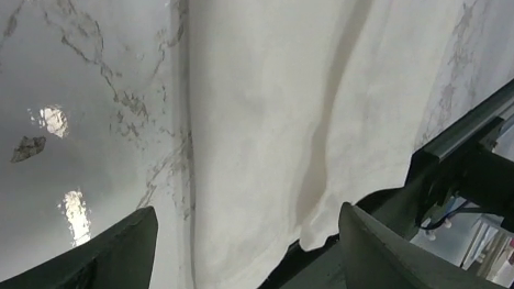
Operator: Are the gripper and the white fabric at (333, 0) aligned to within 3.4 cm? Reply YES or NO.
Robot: NO
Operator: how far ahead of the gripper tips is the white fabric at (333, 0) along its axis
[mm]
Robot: Approx. 100 mm
